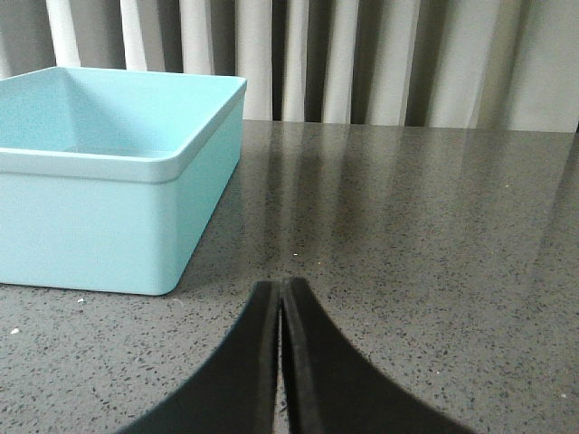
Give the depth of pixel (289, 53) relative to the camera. Approximately 28.0 in.
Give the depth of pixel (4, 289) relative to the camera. Approximately 12.2 in.
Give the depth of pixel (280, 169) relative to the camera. Approximately 21.3 in.
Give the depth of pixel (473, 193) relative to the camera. Approximately 19.8 in.
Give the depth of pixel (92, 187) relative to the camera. Approximately 10.6 in.
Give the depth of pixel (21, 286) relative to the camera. Approximately 12.4 in.
